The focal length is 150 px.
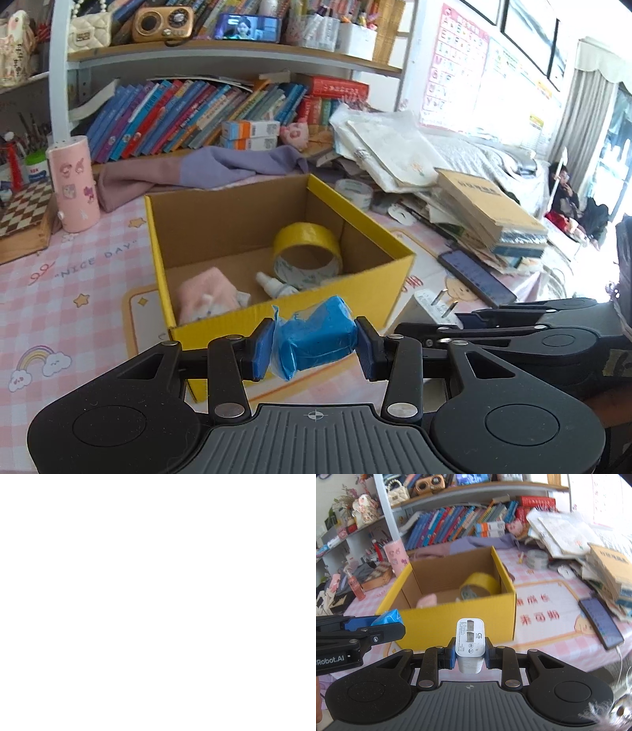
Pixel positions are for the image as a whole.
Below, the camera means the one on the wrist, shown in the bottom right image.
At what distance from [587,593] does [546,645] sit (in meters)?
0.24

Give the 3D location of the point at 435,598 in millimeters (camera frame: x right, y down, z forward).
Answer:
(-84, -17, 358)

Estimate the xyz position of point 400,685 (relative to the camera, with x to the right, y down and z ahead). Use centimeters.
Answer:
(-2.9, 3.3, 5.0)

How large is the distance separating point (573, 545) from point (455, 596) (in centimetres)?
45.9

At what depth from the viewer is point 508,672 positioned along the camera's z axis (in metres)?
0.07

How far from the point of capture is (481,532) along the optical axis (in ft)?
2.15

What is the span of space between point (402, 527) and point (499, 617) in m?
0.72

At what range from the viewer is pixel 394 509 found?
0.57 m

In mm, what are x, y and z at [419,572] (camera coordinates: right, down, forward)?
(-143, -94, 401)

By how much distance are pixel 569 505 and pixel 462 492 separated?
57.6 cm

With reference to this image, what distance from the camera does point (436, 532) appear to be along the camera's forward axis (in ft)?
2.34

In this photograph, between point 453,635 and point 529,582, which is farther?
point 529,582

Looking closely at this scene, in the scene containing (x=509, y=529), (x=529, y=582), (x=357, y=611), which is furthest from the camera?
(x=509, y=529)

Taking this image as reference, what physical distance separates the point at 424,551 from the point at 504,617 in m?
0.58

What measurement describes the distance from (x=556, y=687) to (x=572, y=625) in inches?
11.69

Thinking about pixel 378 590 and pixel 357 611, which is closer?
pixel 357 611

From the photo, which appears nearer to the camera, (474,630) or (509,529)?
(474,630)

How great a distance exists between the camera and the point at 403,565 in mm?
572

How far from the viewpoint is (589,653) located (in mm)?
221

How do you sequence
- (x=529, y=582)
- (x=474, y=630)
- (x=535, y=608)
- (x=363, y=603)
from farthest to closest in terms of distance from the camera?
(x=363, y=603)
(x=529, y=582)
(x=535, y=608)
(x=474, y=630)

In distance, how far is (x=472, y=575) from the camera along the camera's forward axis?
328 mm

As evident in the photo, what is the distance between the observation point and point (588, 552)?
0.37 metres

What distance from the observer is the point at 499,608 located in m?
0.22
